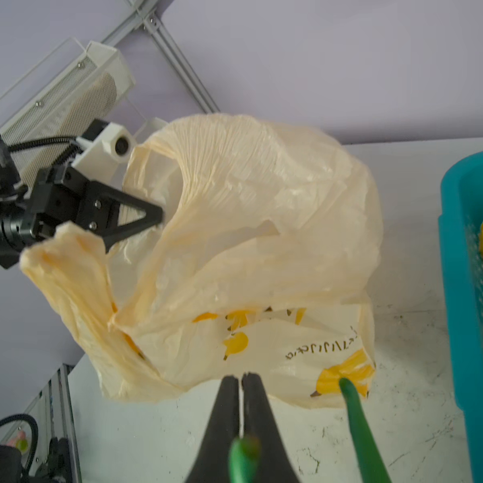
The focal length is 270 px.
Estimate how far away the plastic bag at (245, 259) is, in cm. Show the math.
Physical size: about 19.8 cm
Edge pixels: (23, 252), (377, 264)
Size in the image = sqrt((377 - 23)^2 + (264 - 252)^2) = 354 px
Distance from the camera = focal length * physical size / size in the image = 270 * 19.8 / 354 = 15.1 cm
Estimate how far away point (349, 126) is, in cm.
52.1
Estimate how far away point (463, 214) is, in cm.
22.5
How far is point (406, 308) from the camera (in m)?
0.303
